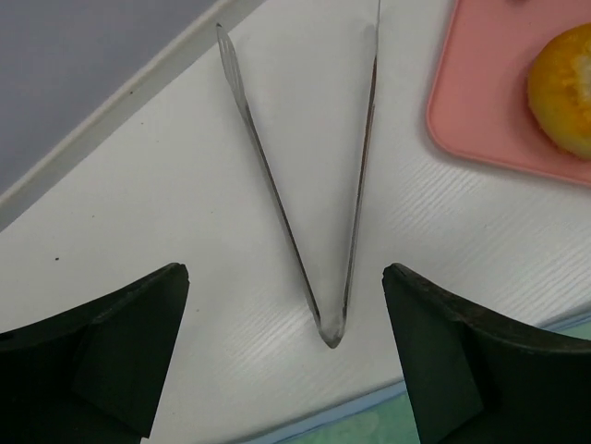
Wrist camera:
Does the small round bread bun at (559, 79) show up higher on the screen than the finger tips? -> Yes.
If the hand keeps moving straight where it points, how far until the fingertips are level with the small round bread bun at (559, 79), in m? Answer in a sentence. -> Counting only the direction the gripper points, the small round bread bun at (559, 79) is ahead of the jaw tips by 0.152 metres.
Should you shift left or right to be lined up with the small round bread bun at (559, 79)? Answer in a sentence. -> To bring the tool in line with the small round bread bun at (559, 79), nudge it right.
